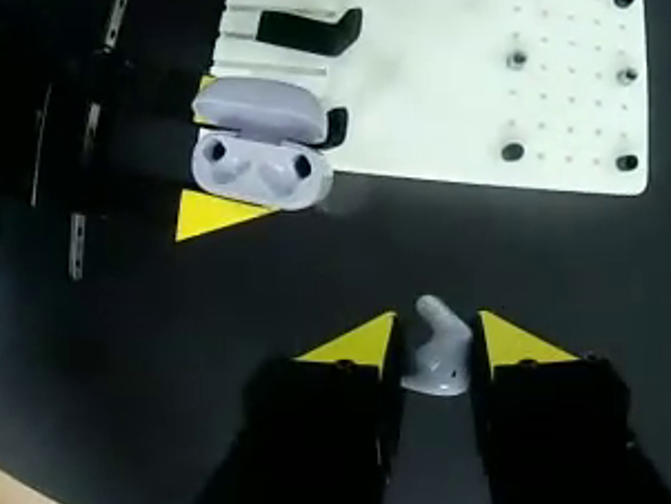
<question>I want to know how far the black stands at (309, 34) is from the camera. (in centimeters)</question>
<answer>Maybe 26 centimeters.</answer>
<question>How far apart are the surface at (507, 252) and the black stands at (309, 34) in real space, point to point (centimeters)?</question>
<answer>18 centimeters</answer>
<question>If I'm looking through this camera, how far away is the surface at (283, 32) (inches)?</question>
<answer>It's roughly 10 inches from the lens.</answer>
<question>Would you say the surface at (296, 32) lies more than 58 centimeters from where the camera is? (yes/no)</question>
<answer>no</answer>
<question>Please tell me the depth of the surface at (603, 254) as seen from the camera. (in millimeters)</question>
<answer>Approximately 271 millimeters.</answer>
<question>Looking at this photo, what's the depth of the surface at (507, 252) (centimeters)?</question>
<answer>It's 28 centimeters away.</answer>
